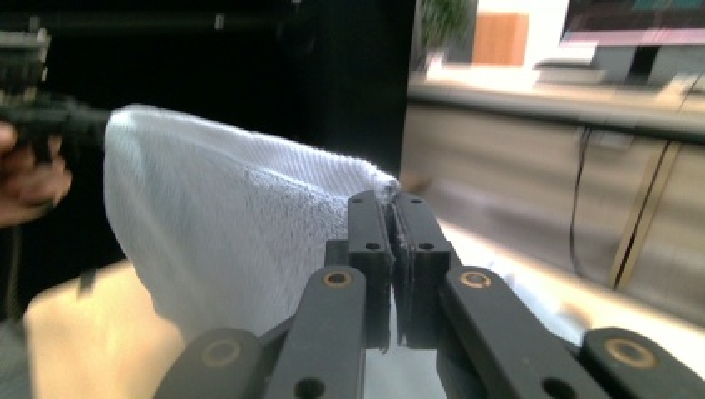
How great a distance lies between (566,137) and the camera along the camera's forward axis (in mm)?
1337

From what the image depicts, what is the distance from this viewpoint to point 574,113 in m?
1.263

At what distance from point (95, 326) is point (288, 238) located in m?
0.470

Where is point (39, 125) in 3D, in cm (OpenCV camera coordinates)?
(-26.3, -6.2, 30.2)

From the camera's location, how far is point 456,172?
1731mm

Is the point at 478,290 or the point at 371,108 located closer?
the point at 478,290

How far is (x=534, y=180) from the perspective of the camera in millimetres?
1481

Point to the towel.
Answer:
[233, 225]

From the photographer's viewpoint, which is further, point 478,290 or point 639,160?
point 639,160

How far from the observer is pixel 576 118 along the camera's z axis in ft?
4.136

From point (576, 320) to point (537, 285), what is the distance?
0.070m

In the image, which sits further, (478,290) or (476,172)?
(476,172)

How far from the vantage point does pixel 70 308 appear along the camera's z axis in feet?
1.654

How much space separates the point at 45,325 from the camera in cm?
47.9

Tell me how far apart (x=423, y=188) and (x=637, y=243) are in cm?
92.7

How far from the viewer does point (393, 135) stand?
4.893 feet

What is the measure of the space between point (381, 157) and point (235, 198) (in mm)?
1350

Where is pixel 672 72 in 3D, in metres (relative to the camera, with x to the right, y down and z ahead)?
(1.261, -0.499, 1.413)
